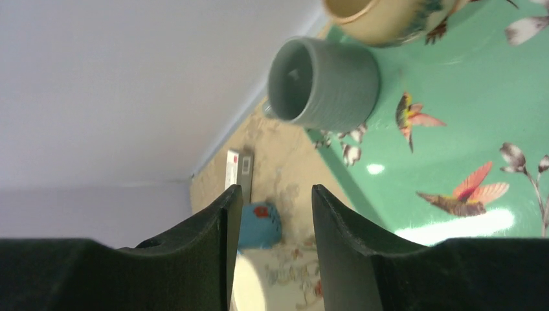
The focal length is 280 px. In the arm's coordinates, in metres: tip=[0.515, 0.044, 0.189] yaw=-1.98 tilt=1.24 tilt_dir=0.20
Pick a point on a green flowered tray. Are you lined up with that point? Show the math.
Green flowered tray: pixel (460, 186)
Spot straight below the gripper: (453, 176)
Error right in the image ≈ 0.005 m
Error up in the image ≈ -0.007 m
Image right, in the arm's axes = (cos(yaw), sin(yaw)) = (cos(-1.98), sin(-1.98)) = (-0.398, -0.917)
Image up, in the arm's axes = (-sin(yaw), cos(yaw)) = (0.917, -0.398)
Move = error right × image right + error up × image up = 0.005 × (-0.398, -0.917) + (-0.007) × (0.917, -0.398) = (-0.008, -0.002) m
Target = tip + move = (0.515, 0.044) + (-0.008, -0.002) = (0.507, 0.042) m
Length of the move = √((-0.008)² + (-0.002)²) = 0.008 m
Lined up (within 0.02 m)? 0.008 < 0.02, so yes
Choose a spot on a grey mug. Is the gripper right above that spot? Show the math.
Grey mug: pixel (323, 84)
Spot straight below the gripper: (453, 176)
Error right in the image ≈ -0.074 m
Error up in the image ≈ 0.083 m
Image right, in the arm's axes = (cos(yaw), sin(yaw)) = (cos(-1.98), sin(-1.98)) = (-0.398, -0.917)
Image up, in the arm's axes = (-sin(yaw), cos(yaw)) = (0.917, -0.398)
Move = error right × image right + error up × image up = -0.074 × (-0.398, -0.917) + 0.083 × (0.917, -0.398) = (0.106, 0.035) m
Target = tip + move = (0.515, 0.044) + (0.106, 0.035) = (0.621, 0.079) m
Length of the move = √(0.106² + 0.035²) = 0.112 m
Lined up (within 0.02 m)? 0.112 ≥ 0.02, so no
